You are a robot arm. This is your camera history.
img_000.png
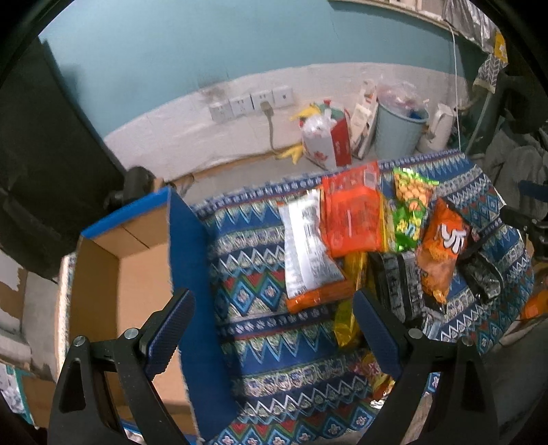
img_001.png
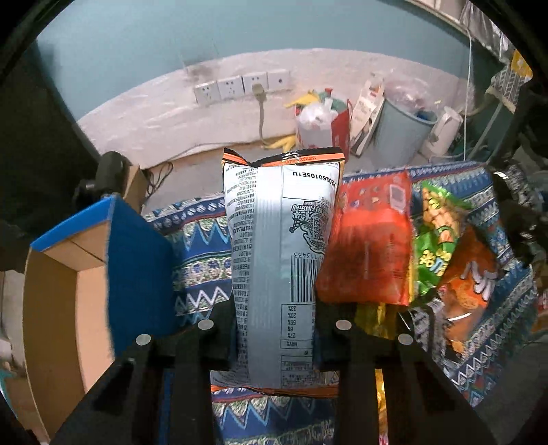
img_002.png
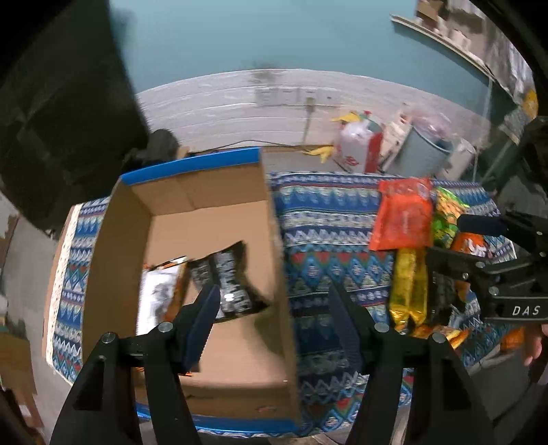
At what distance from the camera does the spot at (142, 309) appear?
0.211 m
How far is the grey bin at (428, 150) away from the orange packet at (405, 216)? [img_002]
0.676 m
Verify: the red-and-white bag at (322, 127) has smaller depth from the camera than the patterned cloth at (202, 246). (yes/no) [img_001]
no
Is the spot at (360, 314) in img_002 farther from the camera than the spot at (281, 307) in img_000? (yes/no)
no
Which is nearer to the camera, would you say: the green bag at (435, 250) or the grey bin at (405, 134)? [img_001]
the green bag
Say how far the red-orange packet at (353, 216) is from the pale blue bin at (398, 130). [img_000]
0.689 m
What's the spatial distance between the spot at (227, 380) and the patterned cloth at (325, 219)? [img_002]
0.275 m
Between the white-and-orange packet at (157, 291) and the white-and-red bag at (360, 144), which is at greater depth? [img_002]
the white-and-red bag
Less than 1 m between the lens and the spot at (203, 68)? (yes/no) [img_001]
yes
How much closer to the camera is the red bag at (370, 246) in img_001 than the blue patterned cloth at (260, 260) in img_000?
0.109 m
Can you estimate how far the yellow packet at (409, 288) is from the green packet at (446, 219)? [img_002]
0.160 m
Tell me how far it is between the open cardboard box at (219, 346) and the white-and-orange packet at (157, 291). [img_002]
0.107 m
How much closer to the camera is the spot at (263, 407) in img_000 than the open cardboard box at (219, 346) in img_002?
0.055 m
